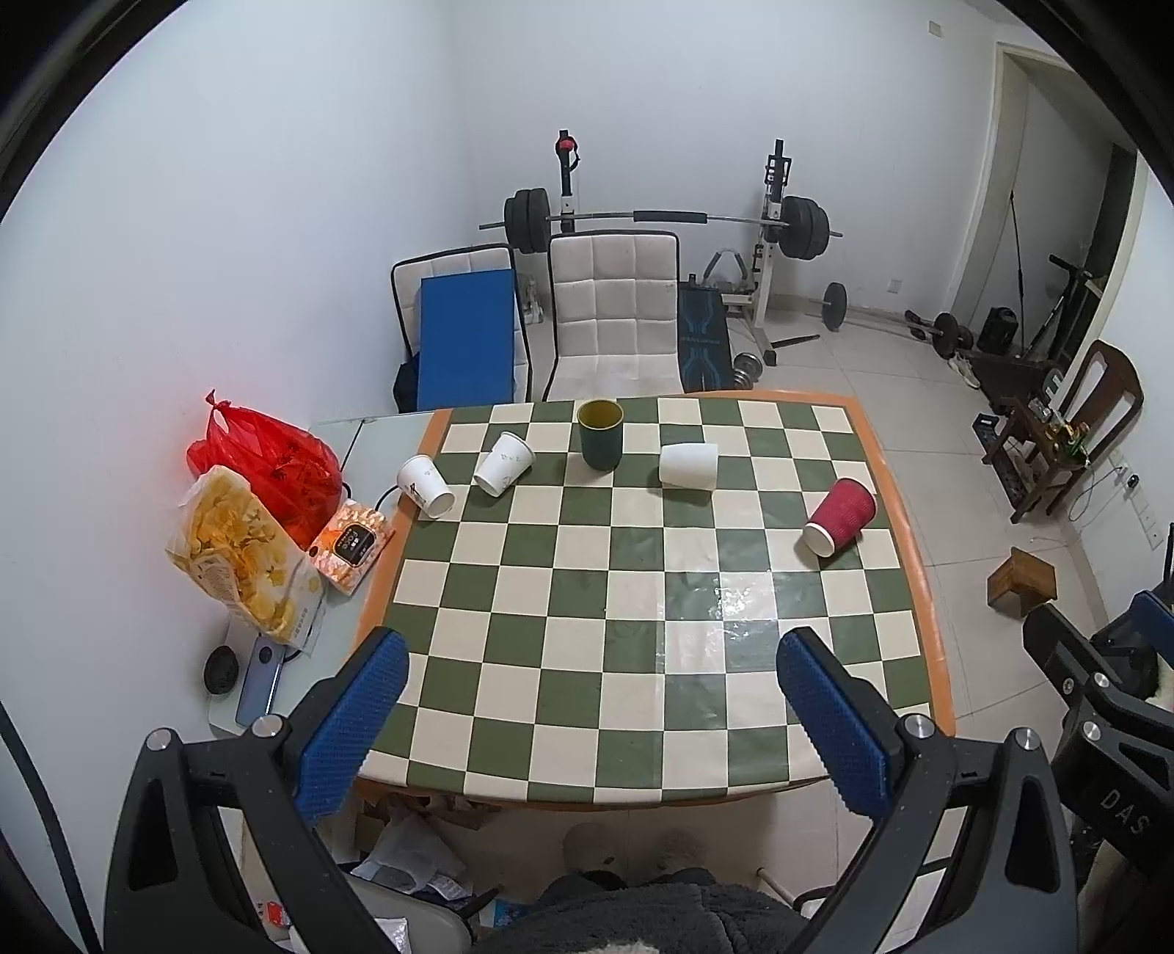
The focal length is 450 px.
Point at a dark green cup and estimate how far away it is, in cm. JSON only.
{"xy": [600, 435], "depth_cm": 69.8}
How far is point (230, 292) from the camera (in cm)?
57.7
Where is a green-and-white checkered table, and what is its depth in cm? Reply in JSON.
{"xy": [646, 602], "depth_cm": 61.3}
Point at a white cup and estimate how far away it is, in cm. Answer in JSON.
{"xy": [688, 464], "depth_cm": 67.8}
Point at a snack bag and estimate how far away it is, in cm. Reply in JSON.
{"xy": [239, 562], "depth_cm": 44.4}
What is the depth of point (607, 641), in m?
0.582
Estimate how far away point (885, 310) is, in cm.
231.6
